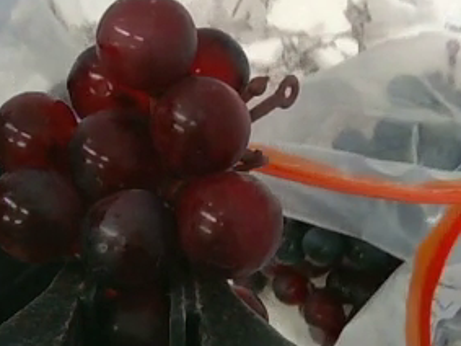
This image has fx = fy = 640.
- the pinched grape near [201, 119] width, estimated: 1.9 centimetres
- viewer distance to the pinched grape near [201, 119]: 11.6 centimetres
